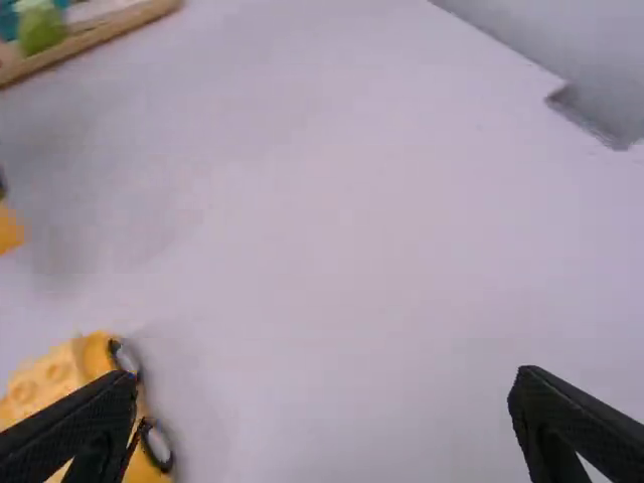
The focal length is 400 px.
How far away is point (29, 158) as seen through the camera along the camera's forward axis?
1.041 feet

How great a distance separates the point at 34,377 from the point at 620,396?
28.0cm

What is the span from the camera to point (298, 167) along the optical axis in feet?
0.929

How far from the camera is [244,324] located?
0.747 ft

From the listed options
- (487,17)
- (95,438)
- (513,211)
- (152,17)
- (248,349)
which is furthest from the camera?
(152,17)

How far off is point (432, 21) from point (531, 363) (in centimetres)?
30.7

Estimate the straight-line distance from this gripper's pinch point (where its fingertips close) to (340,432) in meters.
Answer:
0.115

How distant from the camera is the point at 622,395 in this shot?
19.0cm

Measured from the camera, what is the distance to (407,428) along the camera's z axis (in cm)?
19.2

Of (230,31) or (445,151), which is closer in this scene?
(445,151)

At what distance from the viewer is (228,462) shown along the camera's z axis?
0.193m

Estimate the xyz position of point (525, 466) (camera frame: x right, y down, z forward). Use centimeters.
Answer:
(9.3, 10.1, 17.9)

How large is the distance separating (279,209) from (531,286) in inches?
6.34

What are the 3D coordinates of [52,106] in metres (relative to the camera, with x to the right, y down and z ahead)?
(-0.241, -0.125, 0.348)

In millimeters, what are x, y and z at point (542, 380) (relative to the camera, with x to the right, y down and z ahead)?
(46, 28, 82)

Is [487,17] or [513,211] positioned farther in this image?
[487,17]

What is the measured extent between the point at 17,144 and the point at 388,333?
0.340 m

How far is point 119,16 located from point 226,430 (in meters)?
0.408

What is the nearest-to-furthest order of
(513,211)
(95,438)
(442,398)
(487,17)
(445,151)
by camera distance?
1. (95,438)
2. (442,398)
3. (513,211)
4. (445,151)
5. (487,17)

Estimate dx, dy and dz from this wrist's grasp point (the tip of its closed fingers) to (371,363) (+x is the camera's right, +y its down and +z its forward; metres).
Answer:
(0.025, 0.028, 0.115)

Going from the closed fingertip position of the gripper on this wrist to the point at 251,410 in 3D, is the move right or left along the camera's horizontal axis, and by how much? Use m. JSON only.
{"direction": "left", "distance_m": 0.038}

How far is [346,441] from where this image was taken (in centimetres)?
19.2

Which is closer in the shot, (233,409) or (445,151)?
(233,409)

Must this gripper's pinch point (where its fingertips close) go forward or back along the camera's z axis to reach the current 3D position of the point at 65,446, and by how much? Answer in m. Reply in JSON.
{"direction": "back", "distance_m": 0.025}

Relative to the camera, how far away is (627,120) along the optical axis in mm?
293

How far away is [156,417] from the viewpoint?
0.207 meters

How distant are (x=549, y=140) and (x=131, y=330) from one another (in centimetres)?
30.2
